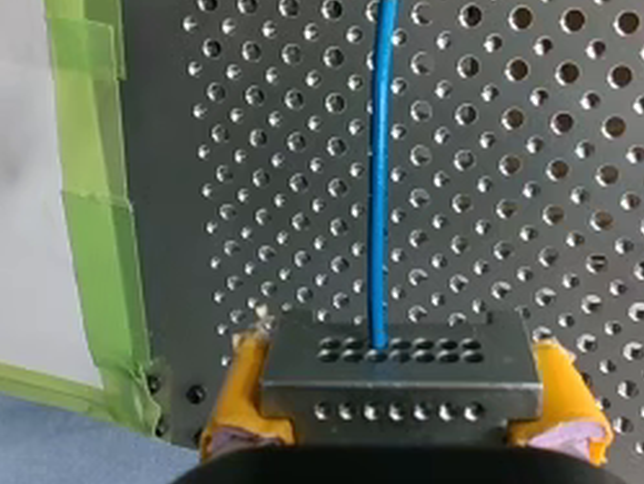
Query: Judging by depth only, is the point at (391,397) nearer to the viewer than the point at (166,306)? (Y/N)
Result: Y.
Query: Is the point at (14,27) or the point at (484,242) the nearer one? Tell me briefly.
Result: The point at (484,242), I think.
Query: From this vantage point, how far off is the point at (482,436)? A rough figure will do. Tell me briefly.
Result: Depth: 113 mm.
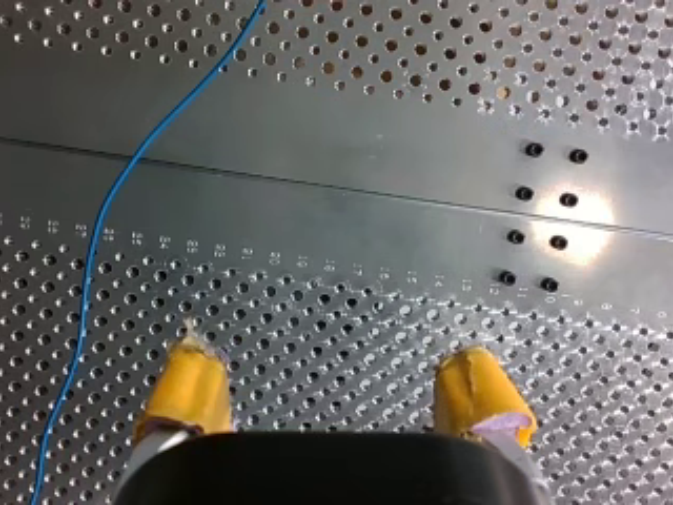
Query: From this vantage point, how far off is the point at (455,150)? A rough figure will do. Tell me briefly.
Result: Depth: 440 mm.
